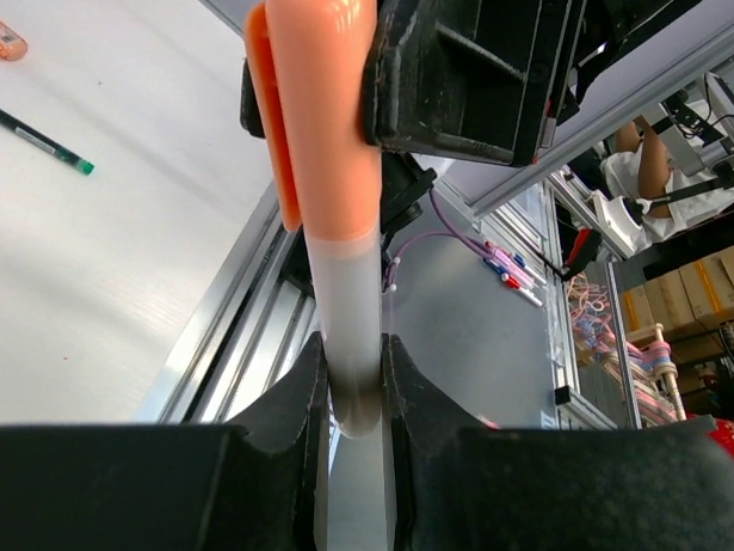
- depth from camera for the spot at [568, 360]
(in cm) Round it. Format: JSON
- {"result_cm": 84}
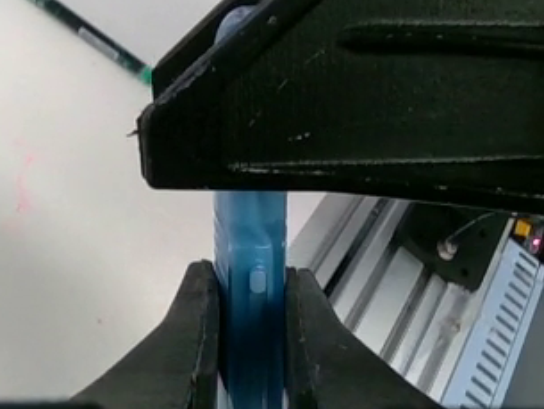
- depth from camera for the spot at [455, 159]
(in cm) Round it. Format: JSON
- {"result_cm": 11}
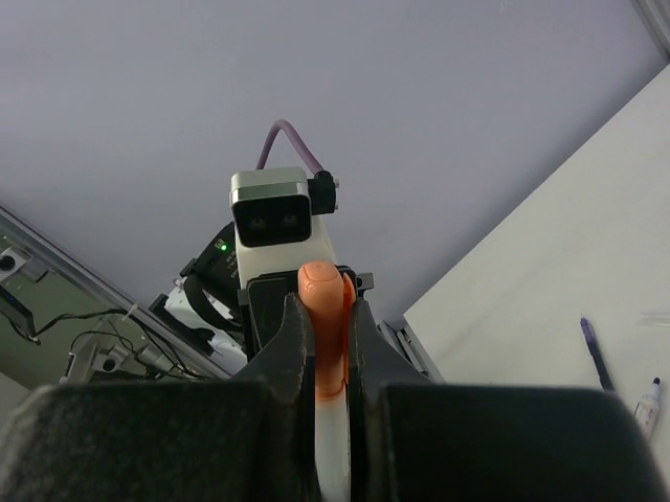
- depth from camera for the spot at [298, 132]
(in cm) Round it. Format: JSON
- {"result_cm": 69}
